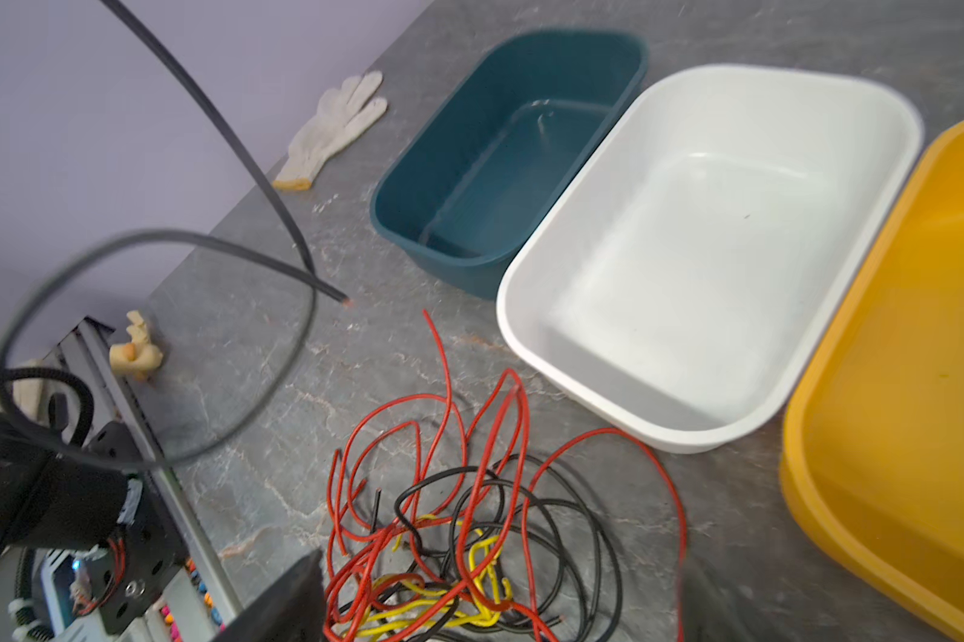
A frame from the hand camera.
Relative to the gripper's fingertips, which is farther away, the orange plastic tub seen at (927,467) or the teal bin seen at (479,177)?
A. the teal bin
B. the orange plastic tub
A. the teal bin

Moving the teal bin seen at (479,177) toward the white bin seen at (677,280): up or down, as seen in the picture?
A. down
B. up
A. down

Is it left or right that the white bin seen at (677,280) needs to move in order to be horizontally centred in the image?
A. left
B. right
A. left

